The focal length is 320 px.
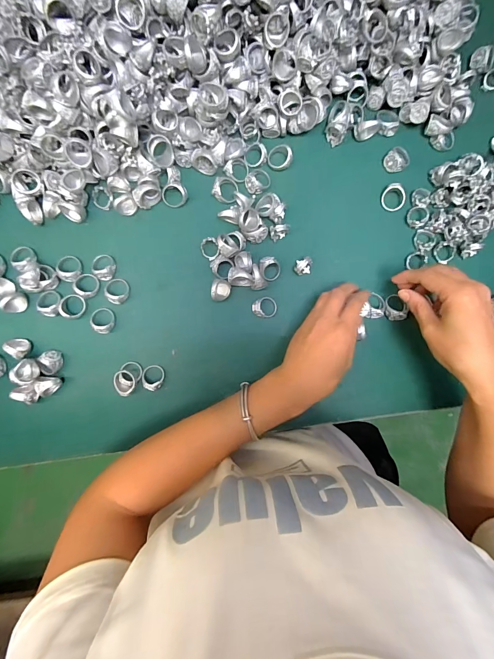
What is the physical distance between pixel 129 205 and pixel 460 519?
499 mm

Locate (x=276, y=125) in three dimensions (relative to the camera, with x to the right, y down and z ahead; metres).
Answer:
(0.033, -0.224, 0.359)

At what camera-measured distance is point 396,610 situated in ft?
0.551

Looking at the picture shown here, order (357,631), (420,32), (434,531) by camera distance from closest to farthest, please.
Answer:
(357,631) → (434,531) → (420,32)

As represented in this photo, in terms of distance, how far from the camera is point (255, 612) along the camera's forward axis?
0.167 metres

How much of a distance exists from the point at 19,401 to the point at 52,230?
0.194 m

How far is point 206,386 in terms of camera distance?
0.370 m

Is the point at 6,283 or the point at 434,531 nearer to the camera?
the point at 434,531

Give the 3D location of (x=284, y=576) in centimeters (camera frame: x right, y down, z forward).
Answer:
(2.1, 14.2, 18.0)

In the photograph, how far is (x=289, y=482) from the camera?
23.7cm

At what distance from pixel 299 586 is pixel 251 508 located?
1.97 inches

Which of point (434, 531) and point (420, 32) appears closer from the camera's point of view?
point (434, 531)

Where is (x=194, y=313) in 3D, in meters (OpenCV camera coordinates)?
(-0.061, -0.018, 0.374)

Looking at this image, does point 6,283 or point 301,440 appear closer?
point 301,440

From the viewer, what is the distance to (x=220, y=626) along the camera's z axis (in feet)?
0.529

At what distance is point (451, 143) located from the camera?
1.242ft

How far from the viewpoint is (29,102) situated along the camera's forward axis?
30.2 cm

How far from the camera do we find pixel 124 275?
371 millimetres

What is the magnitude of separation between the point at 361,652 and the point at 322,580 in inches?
1.29

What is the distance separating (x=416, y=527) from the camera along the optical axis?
0.202m

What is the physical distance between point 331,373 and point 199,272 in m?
0.187

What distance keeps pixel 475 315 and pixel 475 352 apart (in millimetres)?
31

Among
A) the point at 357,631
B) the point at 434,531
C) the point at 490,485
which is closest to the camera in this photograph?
the point at 357,631
